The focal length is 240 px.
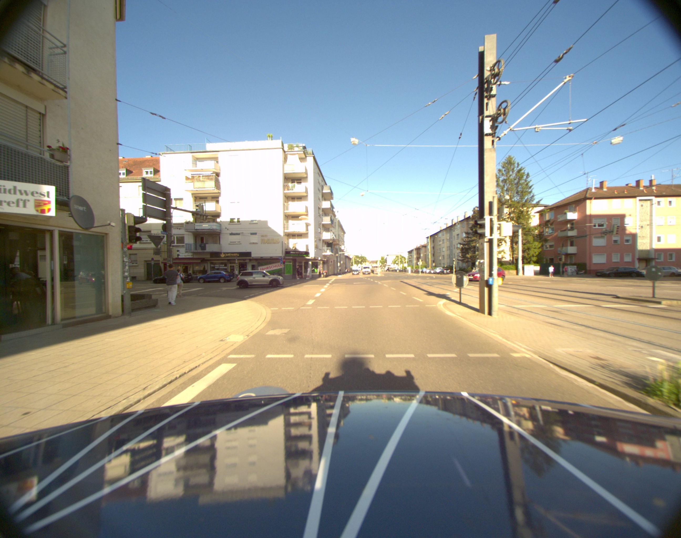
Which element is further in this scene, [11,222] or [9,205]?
[11,222]

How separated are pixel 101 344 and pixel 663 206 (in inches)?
2523

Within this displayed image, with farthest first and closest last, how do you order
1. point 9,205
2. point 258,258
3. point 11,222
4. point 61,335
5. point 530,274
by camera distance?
point 530,274 → point 258,258 → point 61,335 → point 11,222 → point 9,205

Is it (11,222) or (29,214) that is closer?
(29,214)

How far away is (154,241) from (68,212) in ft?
31.4

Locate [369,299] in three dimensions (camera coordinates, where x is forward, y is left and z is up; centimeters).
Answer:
(1257, -145, -146)

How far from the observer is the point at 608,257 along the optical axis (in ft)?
122

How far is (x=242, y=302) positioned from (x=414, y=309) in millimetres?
8747

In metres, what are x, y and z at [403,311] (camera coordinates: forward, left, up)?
(8.90, -2.29, -1.47)

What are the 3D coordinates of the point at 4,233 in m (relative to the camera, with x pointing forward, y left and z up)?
(6.07, 8.57, 0.96)

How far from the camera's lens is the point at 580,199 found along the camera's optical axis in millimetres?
37751

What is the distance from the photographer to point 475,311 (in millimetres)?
8562

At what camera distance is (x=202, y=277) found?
30332 mm

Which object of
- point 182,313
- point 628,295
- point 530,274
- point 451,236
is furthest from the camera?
point 451,236

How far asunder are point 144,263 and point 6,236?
111 ft

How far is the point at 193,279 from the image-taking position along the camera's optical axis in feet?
112

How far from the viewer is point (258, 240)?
33.1 metres

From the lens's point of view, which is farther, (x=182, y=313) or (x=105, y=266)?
(x=182, y=313)

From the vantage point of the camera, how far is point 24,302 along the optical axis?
8.84 m

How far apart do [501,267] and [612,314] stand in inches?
1496

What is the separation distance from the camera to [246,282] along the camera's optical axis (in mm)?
19318

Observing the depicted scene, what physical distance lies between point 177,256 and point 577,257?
54018mm

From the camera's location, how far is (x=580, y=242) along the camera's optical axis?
38.3 m
